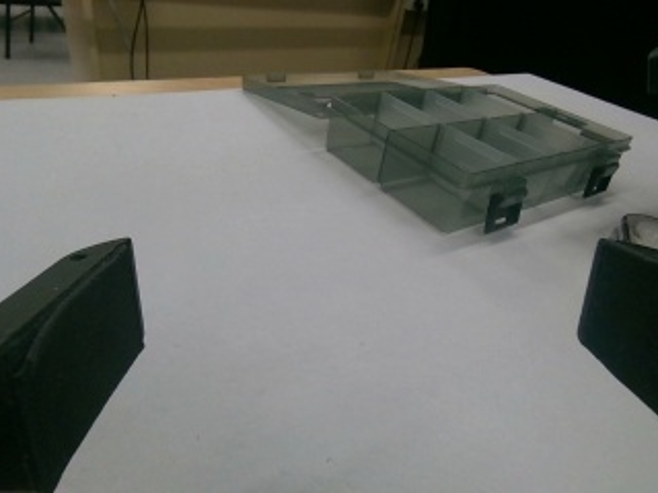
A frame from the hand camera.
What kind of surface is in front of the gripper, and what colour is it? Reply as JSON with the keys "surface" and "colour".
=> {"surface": "tabletop", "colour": "white"}
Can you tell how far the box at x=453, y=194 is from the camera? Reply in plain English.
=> Depth: 25.2 cm.
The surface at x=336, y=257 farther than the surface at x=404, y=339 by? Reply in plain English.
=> About 4.1 cm.
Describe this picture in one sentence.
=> An open, see-through plastic case with divided compartments sits on a white surface, with two dark gripper fingers at the left and right edges.
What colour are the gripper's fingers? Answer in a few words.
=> Black or very dark
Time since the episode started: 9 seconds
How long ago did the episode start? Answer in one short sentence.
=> The episode started 9 seconds ago.
